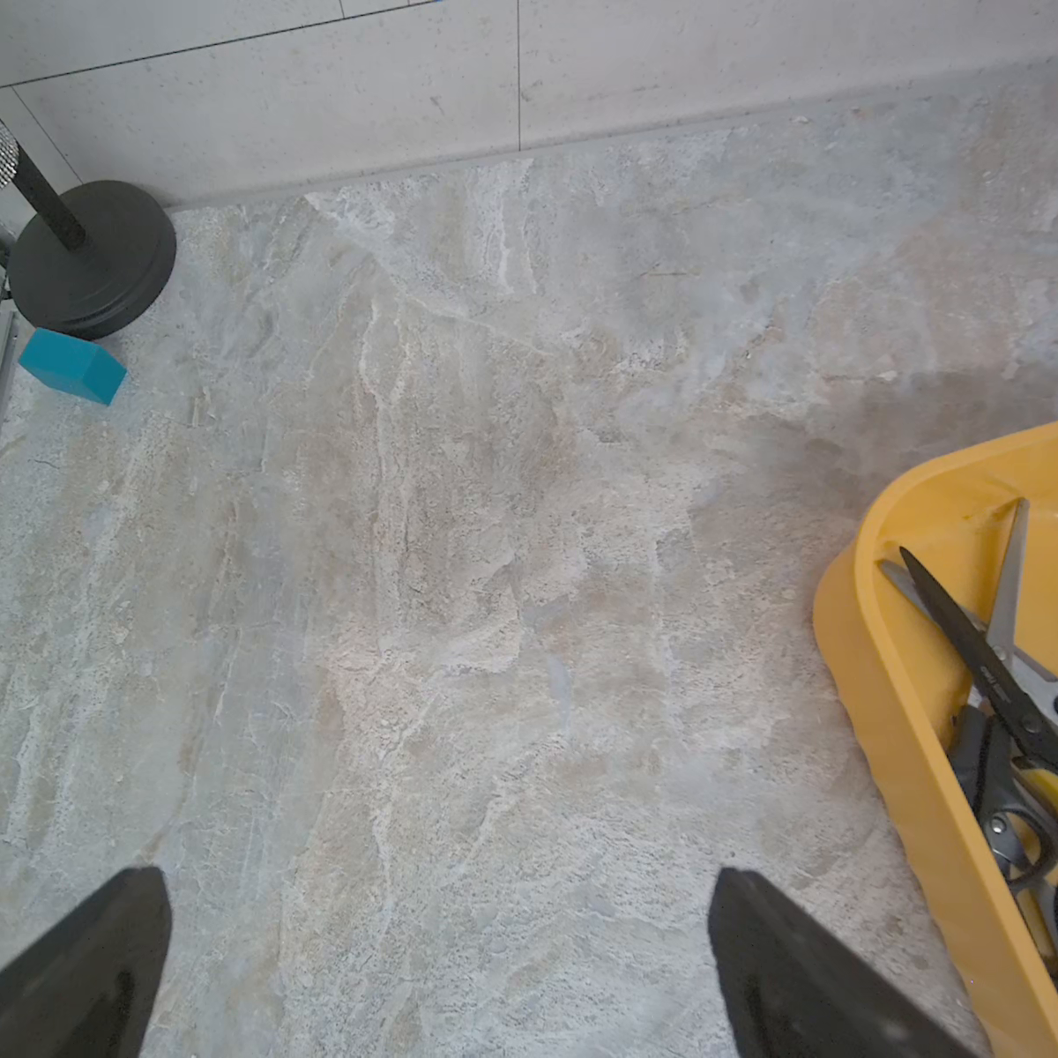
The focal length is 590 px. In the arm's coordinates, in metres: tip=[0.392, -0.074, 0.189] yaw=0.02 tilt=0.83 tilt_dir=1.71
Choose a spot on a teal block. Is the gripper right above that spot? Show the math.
Teal block: pixel (67, 361)
Where the gripper would land: (497, 818)
Offset right in the image ≈ -0.245 m
Offset up in the image ≈ 0.234 m
Image right, in the arm's axes = (cos(yaw), sin(yaw)) = (cos(0.02), sin(0.02)) = (1.000, 0.020)
Image up, in the arm's axes = (-sin(yaw), cos(yaw)) = (-0.020, 1.000)
Move = offset right × image right + offset up × image up = -0.245 × (1.000, 0.020) + 0.234 × (-0.020, 1.000) = (-0.250, 0.229) m
Target = tip + move = (0.392, -0.074) + (-0.250, 0.229) = (0.142, 0.155) m
Length of the move = √((-0.250)² + 0.229²) = 0.339 m
Lined up (within 0.02 m)? 0.339 ≥ 0.02, so no
